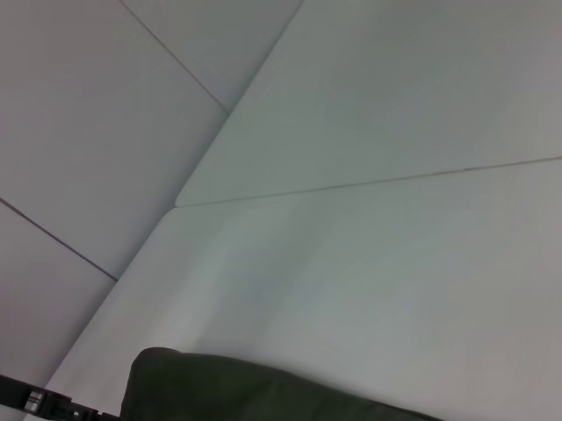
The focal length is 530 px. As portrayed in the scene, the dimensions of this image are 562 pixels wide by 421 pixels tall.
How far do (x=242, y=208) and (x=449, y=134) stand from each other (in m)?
0.324

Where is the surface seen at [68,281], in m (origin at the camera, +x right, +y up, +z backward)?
(-0.356, -0.113, -0.879)

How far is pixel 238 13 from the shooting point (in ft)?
3.595

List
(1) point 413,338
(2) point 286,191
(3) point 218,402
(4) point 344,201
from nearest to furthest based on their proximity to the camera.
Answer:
1. (1) point 413,338
2. (3) point 218,402
3. (4) point 344,201
4. (2) point 286,191

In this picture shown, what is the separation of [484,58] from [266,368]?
401 millimetres

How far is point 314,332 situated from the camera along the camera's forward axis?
0.483 m

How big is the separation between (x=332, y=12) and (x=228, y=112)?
28.0 centimetres

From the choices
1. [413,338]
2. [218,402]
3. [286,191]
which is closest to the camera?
[413,338]

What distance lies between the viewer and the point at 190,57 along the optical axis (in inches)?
40.45

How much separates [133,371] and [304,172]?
1.055 ft

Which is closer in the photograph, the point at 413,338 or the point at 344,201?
the point at 413,338

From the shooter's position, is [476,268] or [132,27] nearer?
[476,268]

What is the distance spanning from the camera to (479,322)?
37.6 cm

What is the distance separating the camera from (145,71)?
966mm

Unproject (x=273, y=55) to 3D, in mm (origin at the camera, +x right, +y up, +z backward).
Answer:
(-27, 330, -1118)

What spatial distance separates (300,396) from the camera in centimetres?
44.1

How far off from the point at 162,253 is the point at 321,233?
1.209 feet

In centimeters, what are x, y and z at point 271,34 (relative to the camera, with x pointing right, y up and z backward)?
(-3.1, 38.5, -115.0)

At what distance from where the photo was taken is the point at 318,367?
1.486 feet

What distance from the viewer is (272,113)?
91.5 centimetres

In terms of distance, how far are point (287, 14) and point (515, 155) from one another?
838mm

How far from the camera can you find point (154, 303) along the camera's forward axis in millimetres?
759

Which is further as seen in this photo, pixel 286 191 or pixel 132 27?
pixel 132 27
